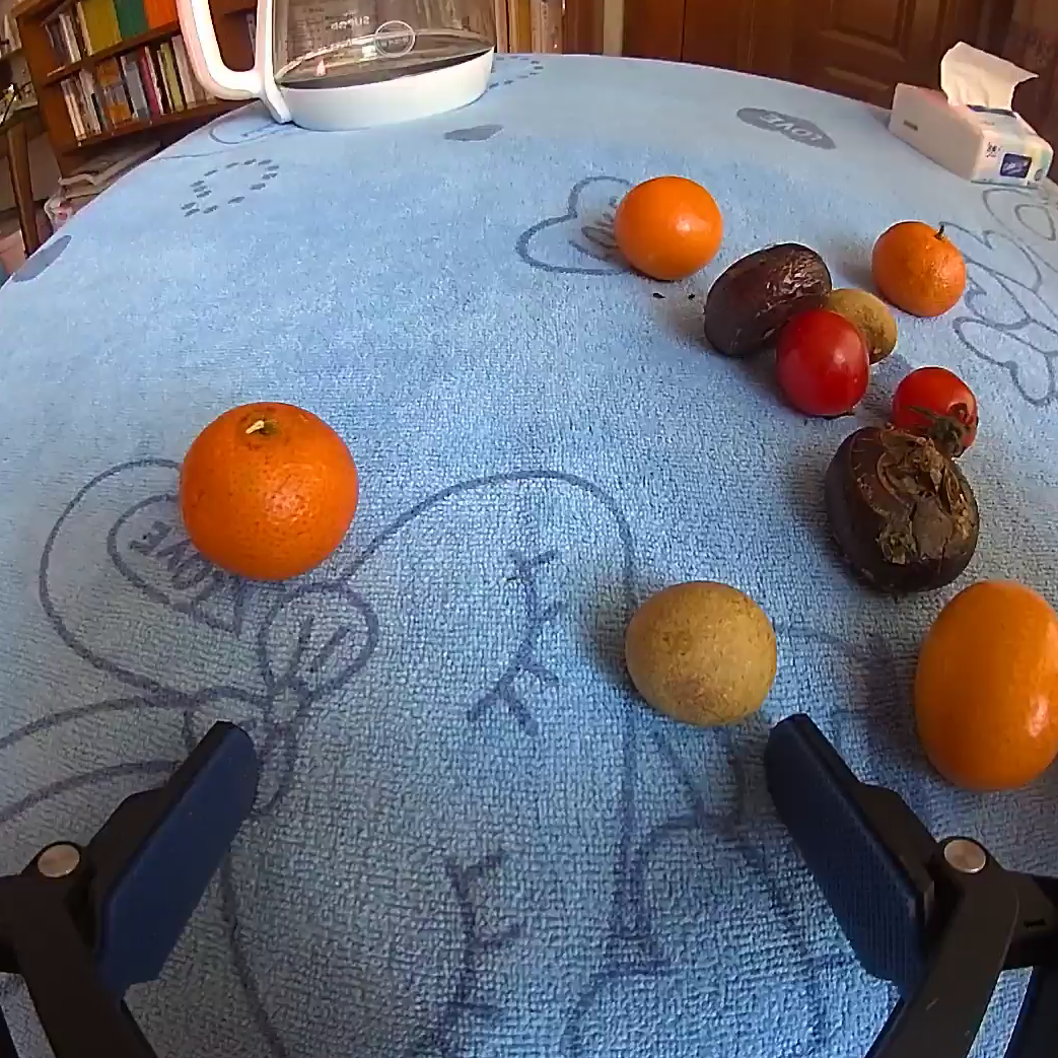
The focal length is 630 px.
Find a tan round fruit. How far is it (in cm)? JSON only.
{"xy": [700, 651], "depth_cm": 10.1}
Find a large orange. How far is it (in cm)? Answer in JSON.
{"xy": [994, 682], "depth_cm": 8.6}
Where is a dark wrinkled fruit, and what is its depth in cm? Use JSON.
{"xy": [903, 508], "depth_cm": 11.8}
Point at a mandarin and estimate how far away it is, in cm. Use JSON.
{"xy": [269, 489], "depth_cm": 11.4}
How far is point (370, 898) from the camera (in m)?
0.093
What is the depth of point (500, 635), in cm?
12.4
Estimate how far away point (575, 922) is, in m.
0.090
